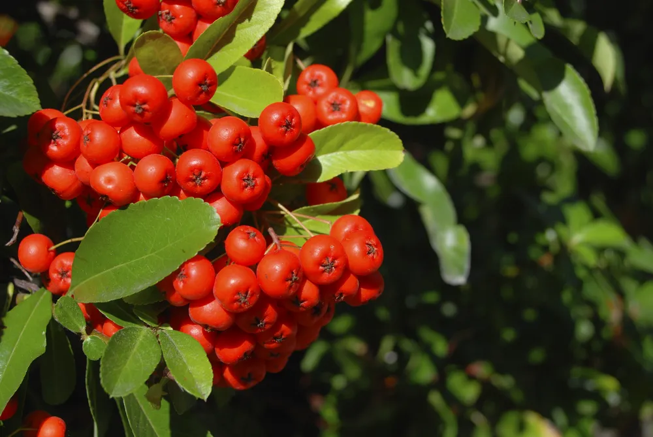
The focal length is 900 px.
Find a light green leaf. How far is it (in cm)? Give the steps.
Pixel: (140, 246)
Opposite edges: (70, 285), (213, 208)
Apparent size = √((213 - 70)² + (285 - 208)²) = 162 px
Actual size ≈ 2.7 cm
Distance from the camera = focal length · actual size / apparent size = 900 · 2.7 / 162 = 15.0 cm
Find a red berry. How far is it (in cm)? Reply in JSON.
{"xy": [279, 274], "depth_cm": 14.7}
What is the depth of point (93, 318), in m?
0.162
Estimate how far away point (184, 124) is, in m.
0.150
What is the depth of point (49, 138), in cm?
15.5
